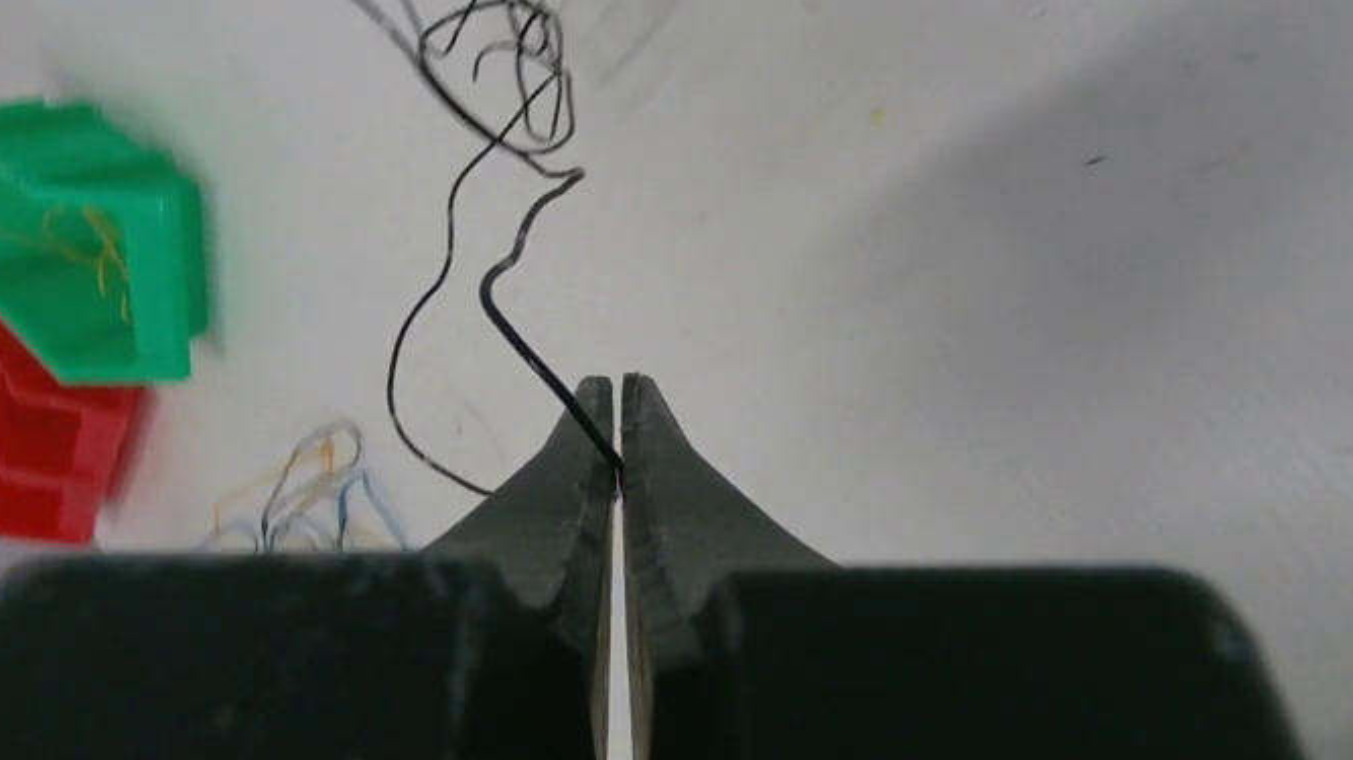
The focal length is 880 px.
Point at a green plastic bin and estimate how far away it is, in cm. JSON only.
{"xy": [74, 199], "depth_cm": 44.4}
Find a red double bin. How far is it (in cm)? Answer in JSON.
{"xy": [37, 432], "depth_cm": 64.9}
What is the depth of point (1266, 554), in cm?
21.0
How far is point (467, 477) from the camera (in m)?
0.409
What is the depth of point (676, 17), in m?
0.271
